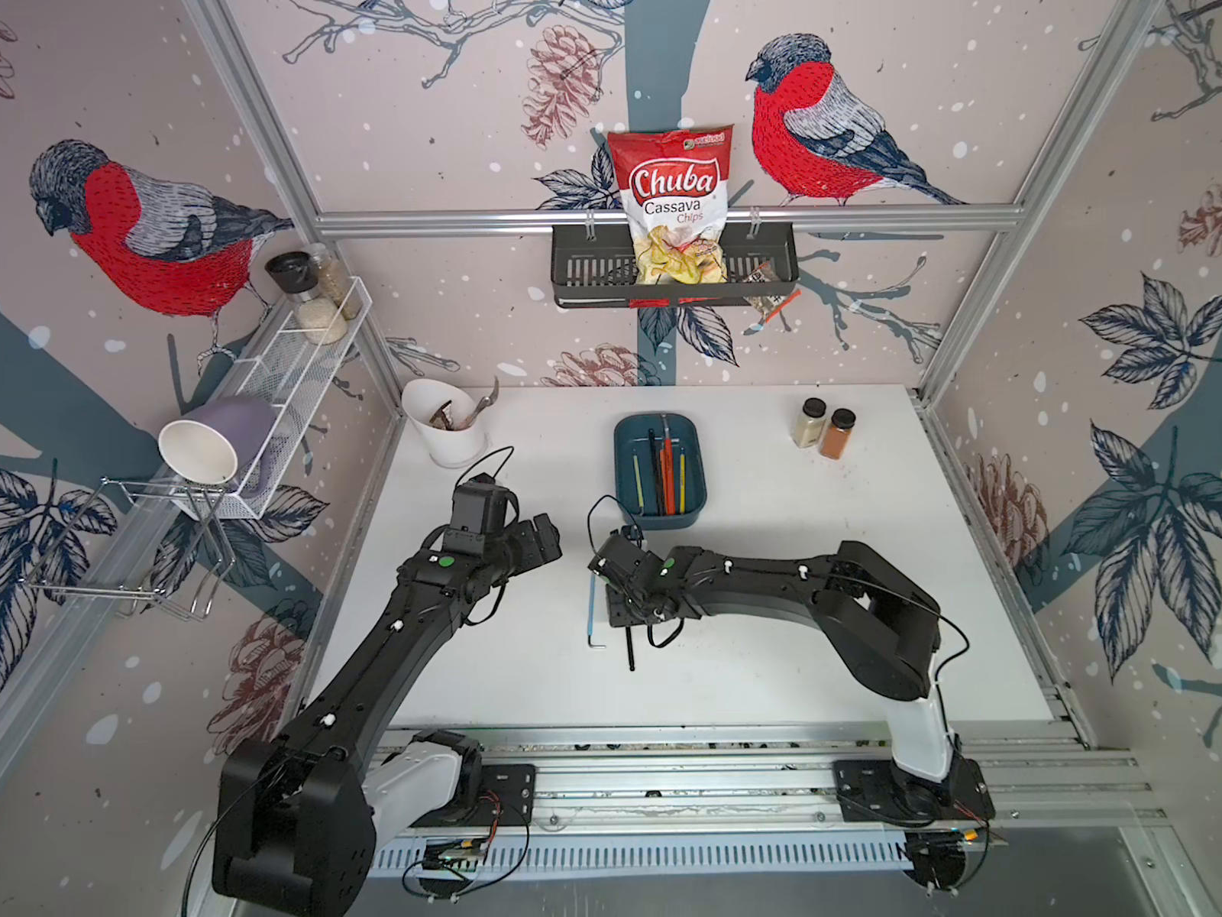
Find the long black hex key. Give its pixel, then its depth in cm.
(651, 431), 113.1 cm
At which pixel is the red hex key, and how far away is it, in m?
(669, 448), 1.109 m
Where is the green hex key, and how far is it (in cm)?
(638, 474), 109.7 cm
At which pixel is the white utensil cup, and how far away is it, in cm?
(450, 448), 107.2 cm
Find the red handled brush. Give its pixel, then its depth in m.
(752, 330), 1.185 m
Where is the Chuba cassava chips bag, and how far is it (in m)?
(674, 191), 0.823 m
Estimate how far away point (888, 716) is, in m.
0.58
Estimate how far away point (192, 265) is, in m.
0.72
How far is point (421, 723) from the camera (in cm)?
81.4
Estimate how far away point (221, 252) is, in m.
0.78
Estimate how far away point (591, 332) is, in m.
1.18
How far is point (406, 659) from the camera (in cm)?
49.7
